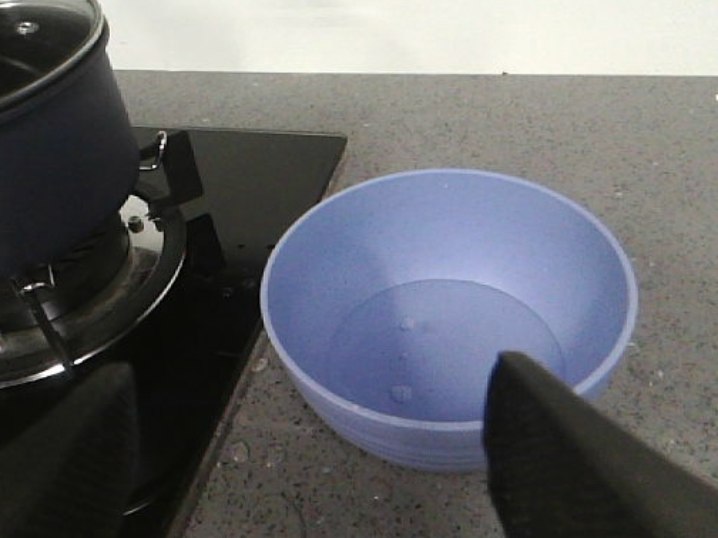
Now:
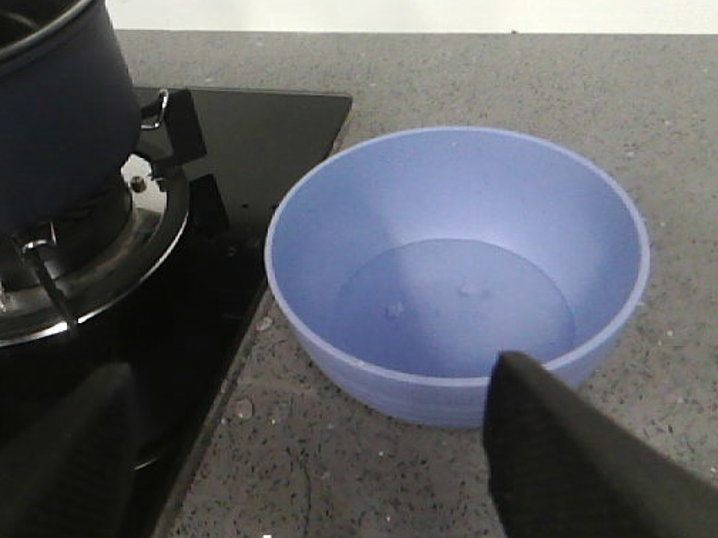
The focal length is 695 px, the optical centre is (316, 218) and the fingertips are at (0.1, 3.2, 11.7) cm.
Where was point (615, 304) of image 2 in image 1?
[606, 345]
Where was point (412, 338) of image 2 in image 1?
[406, 380]
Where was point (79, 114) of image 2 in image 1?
[79, 158]
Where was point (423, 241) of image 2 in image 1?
[417, 281]
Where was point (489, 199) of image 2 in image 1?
[480, 241]
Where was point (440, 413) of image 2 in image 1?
[435, 457]
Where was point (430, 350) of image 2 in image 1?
[425, 393]
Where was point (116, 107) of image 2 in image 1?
[115, 150]
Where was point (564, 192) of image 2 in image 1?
[554, 234]
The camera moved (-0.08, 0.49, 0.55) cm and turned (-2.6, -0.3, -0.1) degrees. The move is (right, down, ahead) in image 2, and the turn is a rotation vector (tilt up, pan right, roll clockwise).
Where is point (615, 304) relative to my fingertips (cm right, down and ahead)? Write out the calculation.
In image 1: (606, 345)
Lens distortion: small
With the camera's turn undone = (606, 345) rotated by (2.6, 0.3, 0.1) degrees = (608, 313)
Disparity in y = 313 - 304 = 9 px, too small to triangulate
Depth by eye ~ 25.7 cm
Right of the camera = (x - centre x) * depth / focal length = (615 - 316) * 25.7 / 695 = 11.1 cm
Down from the camera = (y - centre y) * depth / focal length = (304 - 218) * 25.7 / 695 = 3.2 cm
Offset = (right, down, depth) - fingertips = (11.1, 3.2, 25.7) - (0.1, 3.2, 11.7) = (11.0, 0.0, 14.0) cm
Would closing now pinch that exact spot? no
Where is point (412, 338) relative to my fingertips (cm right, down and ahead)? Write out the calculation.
In image 1: (406, 380)
Lens distortion: small
With the camera's turn undone = (406, 380) rotated by (2.6, 0.3, 0.1) degrees = (409, 347)
Disparity in y = 347 - 338 = 9 px, too small to triangulate
Depth by eye ~ 32.0 cm
Right of the camera = (x - centre x) * depth / focal length = (412 - 316) * 32.0 / 695 = 4.4 cm
Down from the camera = (y - centre y) * depth / focal length = (338 - 218) * 32.0 / 695 = 5.5 cm
Offset = (right, down, depth) - fingertips = (4.4, 5.5, 32.0) - (0.1, 3.2, 11.7) = (4.3, 2.3, 20.3) cm
Would closing now pinch that exact spot? no
